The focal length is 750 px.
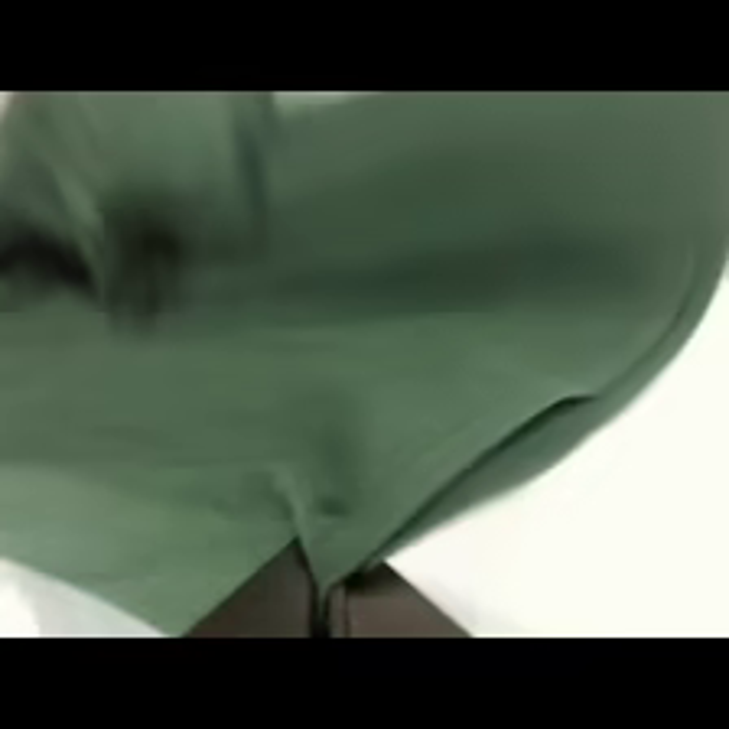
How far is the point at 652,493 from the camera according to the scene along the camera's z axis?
0.33 meters

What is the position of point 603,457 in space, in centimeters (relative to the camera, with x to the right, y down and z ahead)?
(13.1, 2.4, 33.9)

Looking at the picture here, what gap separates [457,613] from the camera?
0.39 m

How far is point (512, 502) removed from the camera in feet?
1.20

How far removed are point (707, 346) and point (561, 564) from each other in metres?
0.12

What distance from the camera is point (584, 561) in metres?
0.35

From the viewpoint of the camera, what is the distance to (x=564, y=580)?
1.176 ft

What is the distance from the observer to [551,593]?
0.36m

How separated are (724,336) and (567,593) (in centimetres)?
13.7

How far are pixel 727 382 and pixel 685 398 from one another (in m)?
0.02

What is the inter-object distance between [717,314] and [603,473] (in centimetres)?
8.3

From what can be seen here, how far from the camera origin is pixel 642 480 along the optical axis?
331 millimetres

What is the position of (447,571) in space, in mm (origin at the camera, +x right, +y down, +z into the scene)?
(68, 87, 390)

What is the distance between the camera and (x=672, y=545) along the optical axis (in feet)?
1.08

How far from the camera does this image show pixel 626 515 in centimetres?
33.8

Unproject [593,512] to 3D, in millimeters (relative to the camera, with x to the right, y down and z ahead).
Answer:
(128, 50, 345)

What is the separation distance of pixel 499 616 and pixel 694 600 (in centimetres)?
9.1
